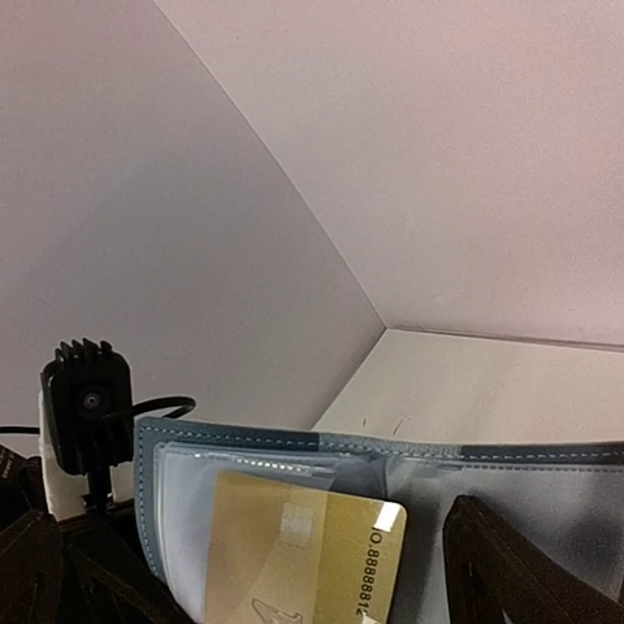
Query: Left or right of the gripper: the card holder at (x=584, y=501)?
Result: Right
